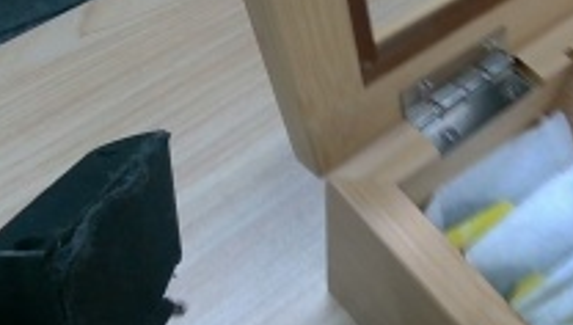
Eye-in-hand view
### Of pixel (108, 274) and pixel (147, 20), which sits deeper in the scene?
Pixel (147, 20).

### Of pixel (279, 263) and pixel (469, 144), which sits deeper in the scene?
Pixel (279, 263).

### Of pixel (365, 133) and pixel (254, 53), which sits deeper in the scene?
Pixel (254, 53).

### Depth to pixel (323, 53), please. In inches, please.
5 in.

